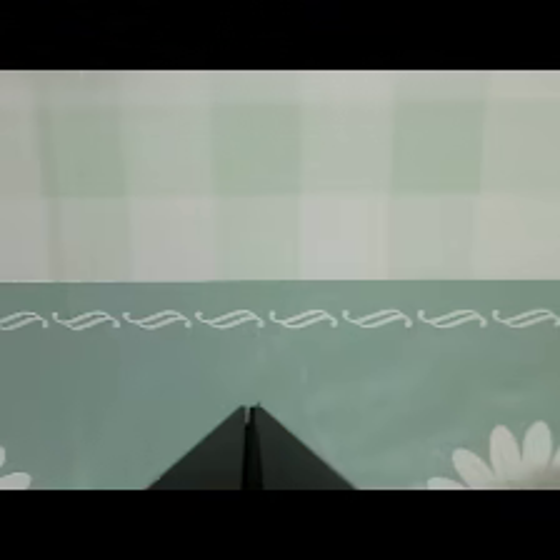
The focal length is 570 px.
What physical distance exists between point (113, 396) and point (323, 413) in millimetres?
113

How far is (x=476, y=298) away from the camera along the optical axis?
294 millimetres

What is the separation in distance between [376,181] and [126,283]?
0.14 meters

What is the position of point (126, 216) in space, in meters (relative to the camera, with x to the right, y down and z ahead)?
(-0.058, -0.047, 0.284)

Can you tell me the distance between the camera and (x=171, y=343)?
303 mm

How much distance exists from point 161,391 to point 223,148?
13.0 centimetres

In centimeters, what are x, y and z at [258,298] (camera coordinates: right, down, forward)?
(0.8, -0.6, 29.6)

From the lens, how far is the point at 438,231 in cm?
28.4

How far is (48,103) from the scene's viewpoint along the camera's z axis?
27.5 cm

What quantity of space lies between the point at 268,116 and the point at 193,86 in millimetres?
38

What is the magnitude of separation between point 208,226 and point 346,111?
85mm

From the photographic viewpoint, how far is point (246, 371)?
11.93 inches

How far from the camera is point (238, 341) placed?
30.2cm

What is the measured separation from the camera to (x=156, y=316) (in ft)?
0.98

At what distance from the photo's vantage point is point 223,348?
303 millimetres

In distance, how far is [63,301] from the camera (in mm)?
298

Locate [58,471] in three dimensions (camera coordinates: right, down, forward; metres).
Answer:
(-0.103, 0.089, 0.320)

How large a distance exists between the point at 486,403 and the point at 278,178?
16.2 cm
